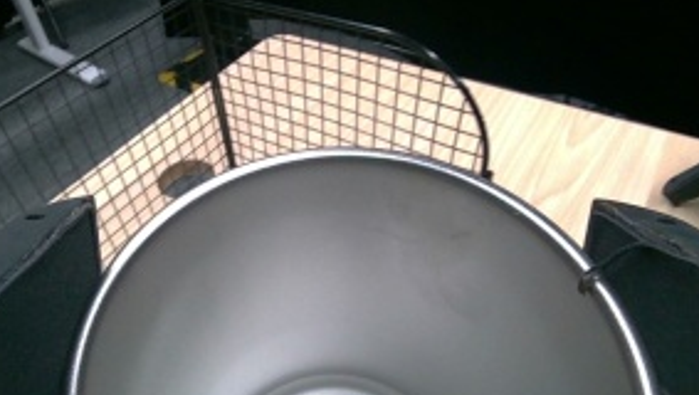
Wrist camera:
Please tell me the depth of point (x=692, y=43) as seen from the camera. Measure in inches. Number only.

32.9

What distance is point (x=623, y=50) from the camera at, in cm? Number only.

89.2

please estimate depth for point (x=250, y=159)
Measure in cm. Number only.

47.2

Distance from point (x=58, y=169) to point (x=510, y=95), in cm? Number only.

131.0

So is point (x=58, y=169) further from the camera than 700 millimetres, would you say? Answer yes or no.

Yes.

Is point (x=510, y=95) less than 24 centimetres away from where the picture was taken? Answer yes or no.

No.

